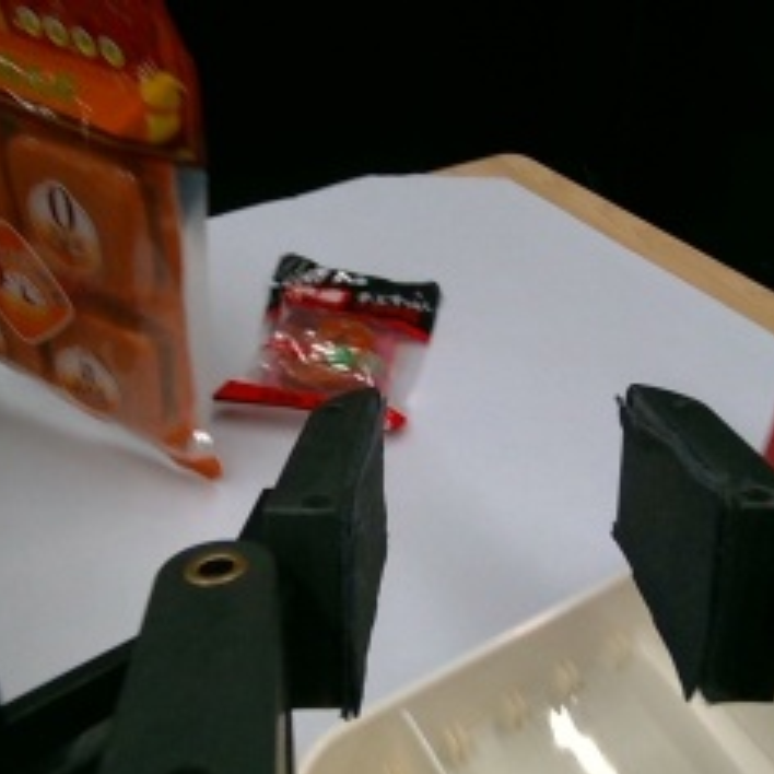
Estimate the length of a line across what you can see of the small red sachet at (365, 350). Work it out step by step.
Actual size ≈ 10.3 cm
Opposite edges: (262, 328), (422, 363)
Size in pixels = √((422 - 262)² + (363 - 328)²) = 164 px
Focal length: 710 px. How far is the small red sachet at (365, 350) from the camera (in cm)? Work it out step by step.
Distance = focal length × actual size / size in pixels = 710 × 10.3 / 164 = 44.6 cm
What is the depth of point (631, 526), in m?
0.10
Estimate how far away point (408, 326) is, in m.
0.47
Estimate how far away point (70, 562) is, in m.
0.33
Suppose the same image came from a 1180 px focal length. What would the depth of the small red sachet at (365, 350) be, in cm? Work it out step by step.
Distance = focal length × actual size / size in pixels = 1180 × 10.3 / 164 = 74.1 cm
